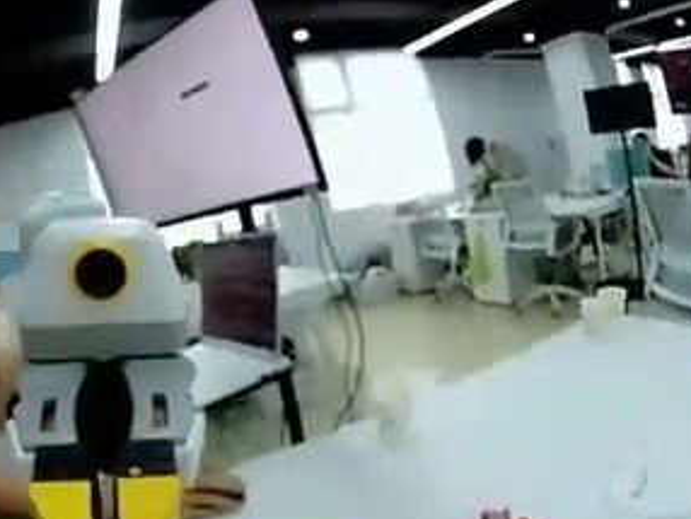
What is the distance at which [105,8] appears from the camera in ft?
8.113

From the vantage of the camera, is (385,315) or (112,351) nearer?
(112,351)

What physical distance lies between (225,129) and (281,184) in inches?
5.67

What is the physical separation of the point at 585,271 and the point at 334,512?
4.011 metres

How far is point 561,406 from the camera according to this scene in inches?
31.38

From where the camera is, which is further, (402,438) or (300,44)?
(300,44)

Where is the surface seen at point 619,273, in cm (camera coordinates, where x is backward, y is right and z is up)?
(-380.8, 230.9, -6.2)

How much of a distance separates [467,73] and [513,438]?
5869 millimetres

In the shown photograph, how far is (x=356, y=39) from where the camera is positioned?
208.26 inches

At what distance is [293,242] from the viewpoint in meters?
5.093

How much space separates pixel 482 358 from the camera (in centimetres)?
312.3

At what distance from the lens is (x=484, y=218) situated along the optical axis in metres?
4.113

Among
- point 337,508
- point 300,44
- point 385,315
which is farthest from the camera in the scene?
point 300,44

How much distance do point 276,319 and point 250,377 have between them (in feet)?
0.384

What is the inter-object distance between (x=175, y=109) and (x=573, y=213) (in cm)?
325.9

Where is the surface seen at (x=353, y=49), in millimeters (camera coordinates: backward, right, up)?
(-5420, 209, 2331)

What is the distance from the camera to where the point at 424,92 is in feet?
18.627

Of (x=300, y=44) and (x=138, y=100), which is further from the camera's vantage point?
(x=300, y=44)

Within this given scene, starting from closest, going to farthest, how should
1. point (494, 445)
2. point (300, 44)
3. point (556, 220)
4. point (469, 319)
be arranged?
point (494, 445) → point (556, 220) → point (469, 319) → point (300, 44)

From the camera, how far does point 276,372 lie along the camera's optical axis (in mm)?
911

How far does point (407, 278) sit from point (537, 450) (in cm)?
444.2

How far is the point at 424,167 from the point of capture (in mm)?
5638

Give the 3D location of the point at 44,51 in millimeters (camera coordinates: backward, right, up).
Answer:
(-3254, -2205, 1708)
